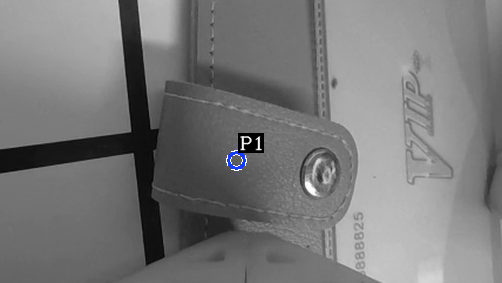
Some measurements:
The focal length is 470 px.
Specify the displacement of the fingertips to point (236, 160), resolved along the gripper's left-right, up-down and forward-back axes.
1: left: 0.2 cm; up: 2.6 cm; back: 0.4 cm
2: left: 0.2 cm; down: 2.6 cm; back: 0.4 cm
1: left: 0.2 cm; up: 2.6 cm; back: 0.4 cm
